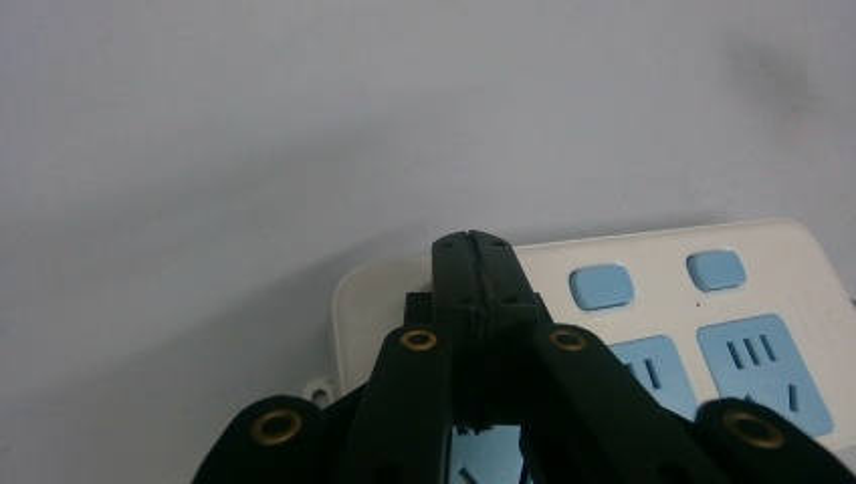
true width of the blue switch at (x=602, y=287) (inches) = 0.4
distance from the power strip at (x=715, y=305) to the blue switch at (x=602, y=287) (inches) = 1.5
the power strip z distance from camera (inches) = 5.1
